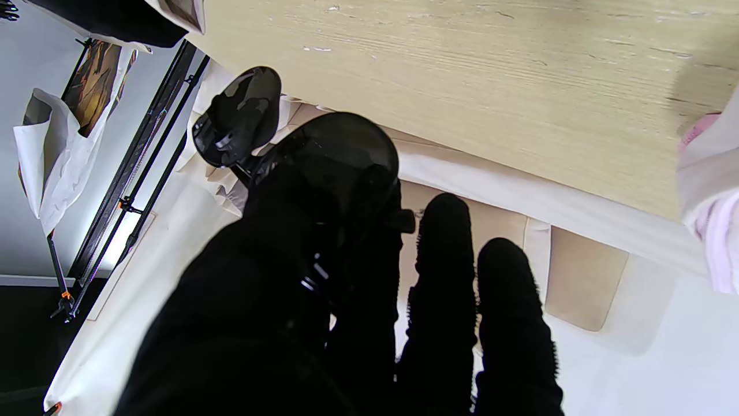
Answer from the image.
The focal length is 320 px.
Query: From this vantage point, how far off is the surface at (552,310)? [inches]
Result: 16.3 in
Query: From this vantage point, how far off is the surface at (114,337)? [inches]
Result: 32.0 in
Query: From this vantage point, how far off is the surface at (531,56)? [inches]
Result: 10.7 in
Query: From this vantage point, how far off is the surface at (694,152)? [inches]
Result: 7.4 in
Query: From this vantage point, how far off is the surface at (439,176)? [inches]
Result: 22.0 in
Query: From this vantage point, how far off is the surface at (670,84)? [inches]
Result: 8.8 in
Query: Give me the range from the camera to the surface at (597,278). [inches]
Result: 15.9 in
